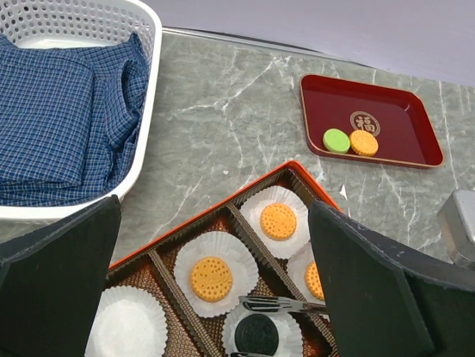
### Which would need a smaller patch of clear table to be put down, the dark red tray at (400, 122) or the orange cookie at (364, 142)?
the orange cookie

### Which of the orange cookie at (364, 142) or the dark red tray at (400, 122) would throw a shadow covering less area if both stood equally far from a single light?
the orange cookie

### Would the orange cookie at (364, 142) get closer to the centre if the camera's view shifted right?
yes

